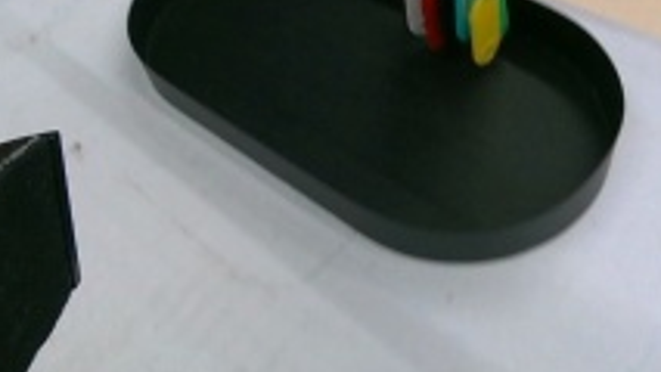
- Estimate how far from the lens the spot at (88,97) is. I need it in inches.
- The spot at (88,97) sits about 16.1 inches away.
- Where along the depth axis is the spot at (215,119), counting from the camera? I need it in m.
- Looks like 0.350 meters.
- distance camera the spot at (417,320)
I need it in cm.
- Depth: 29.8 centimeters.
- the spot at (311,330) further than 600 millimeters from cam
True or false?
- false
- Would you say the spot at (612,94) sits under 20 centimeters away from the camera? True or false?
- false
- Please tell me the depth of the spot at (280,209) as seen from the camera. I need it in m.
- That's 0.342 meters.
